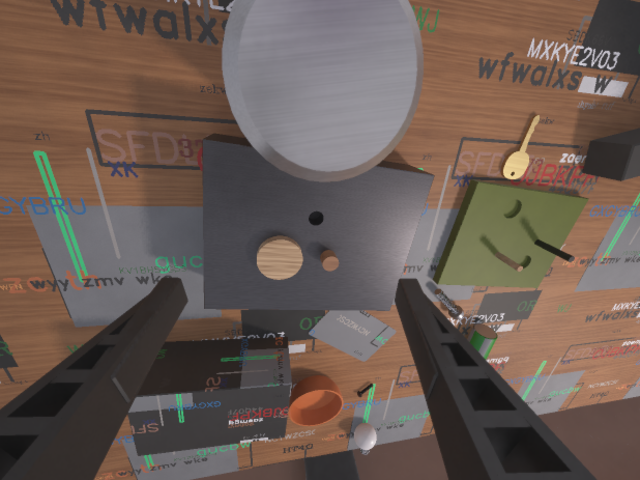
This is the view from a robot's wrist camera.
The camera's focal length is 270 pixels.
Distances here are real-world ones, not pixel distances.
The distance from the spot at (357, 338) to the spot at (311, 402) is 4 inches.
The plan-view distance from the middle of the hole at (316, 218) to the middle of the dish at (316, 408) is 9 inches.
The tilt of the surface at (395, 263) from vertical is 90 degrees.
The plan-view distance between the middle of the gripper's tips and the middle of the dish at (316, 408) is 9 inches.
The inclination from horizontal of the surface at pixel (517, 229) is 0 degrees.
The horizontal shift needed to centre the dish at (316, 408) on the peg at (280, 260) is 8 inches.
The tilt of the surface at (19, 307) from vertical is 90 degrees.
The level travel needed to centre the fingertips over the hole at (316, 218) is 1 inch.
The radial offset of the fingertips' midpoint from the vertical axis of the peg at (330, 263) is 2 inches.
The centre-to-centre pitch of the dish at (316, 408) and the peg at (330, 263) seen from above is 8 inches.
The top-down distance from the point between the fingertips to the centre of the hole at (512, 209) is 8 inches.
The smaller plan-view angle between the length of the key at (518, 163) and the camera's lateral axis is 80 degrees.
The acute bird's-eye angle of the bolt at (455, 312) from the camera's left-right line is 48 degrees.
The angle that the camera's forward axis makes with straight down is 28 degrees.
